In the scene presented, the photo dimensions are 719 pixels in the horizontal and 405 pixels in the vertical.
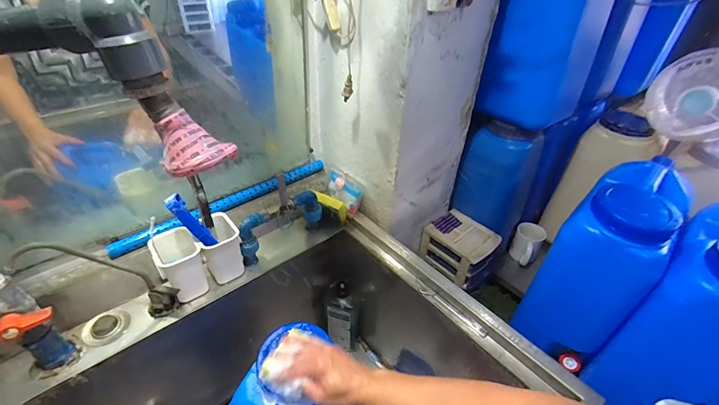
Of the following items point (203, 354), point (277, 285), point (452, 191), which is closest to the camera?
point (203, 354)

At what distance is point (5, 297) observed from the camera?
490 millimetres

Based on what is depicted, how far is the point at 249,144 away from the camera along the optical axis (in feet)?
2.50

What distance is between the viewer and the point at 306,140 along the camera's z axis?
0.86 meters

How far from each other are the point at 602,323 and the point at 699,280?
0.658 feet

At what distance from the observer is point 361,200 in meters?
0.82

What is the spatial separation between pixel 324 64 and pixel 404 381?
62.6 cm

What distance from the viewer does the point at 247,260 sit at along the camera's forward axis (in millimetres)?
740

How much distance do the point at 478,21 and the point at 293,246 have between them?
1.996 ft

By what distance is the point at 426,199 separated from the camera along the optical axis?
0.88m

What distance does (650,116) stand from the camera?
2.880 feet

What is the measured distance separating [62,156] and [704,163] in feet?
5.28

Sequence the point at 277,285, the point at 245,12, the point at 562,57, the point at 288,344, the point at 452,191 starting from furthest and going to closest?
1. the point at 245,12
2. the point at 277,285
3. the point at 452,191
4. the point at 562,57
5. the point at 288,344

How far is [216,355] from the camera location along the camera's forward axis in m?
0.84

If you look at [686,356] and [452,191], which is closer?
[686,356]

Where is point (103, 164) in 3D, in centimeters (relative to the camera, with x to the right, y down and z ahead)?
(-75.5, -11.0, 102.2)

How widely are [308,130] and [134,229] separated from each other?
0.43 m

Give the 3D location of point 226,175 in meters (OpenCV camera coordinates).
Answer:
(-0.291, -0.059, 0.761)

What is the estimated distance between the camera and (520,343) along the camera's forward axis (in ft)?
1.94

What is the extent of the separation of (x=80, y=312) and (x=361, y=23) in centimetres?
72.1

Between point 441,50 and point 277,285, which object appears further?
point 277,285

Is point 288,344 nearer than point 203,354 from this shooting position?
Yes

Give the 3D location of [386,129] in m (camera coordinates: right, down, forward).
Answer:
(0.053, -0.145, 0.692)
